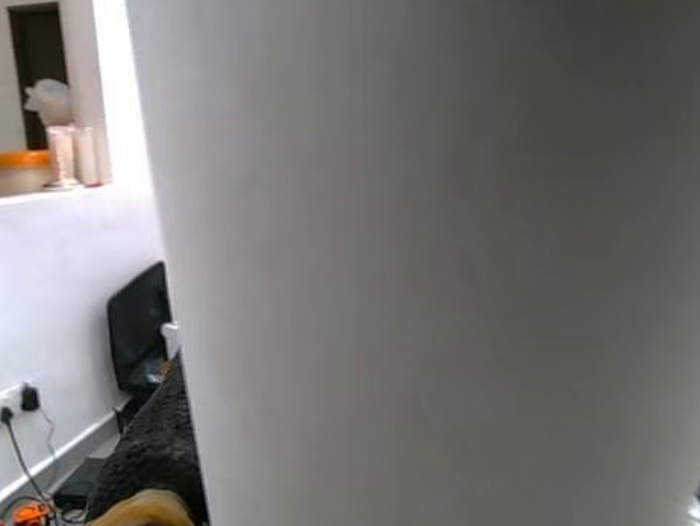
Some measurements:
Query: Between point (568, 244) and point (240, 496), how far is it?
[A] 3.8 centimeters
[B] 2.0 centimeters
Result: [A] 3.8 centimeters
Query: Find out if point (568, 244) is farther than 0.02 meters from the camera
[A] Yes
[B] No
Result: [A] Yes
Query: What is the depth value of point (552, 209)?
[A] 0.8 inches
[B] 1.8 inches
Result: [B] 1.8 inches
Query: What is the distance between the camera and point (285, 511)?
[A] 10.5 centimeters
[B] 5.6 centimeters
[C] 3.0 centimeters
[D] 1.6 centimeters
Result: [B] 5.6 centimeters
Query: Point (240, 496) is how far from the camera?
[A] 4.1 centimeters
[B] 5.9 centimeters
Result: [B] 5.9 centimeters
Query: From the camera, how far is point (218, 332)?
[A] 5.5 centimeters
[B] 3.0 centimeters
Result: [A] 5.5 centimeters
